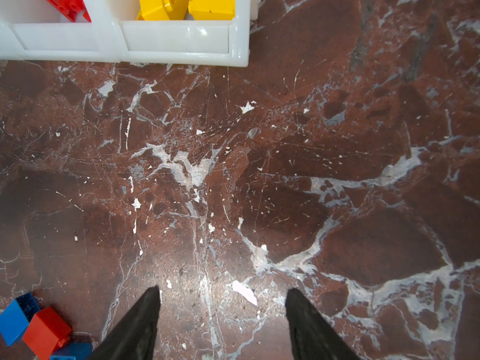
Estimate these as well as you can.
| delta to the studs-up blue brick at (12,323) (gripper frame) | left 22.4cm, down 14.1cm, forward 7.2cm |
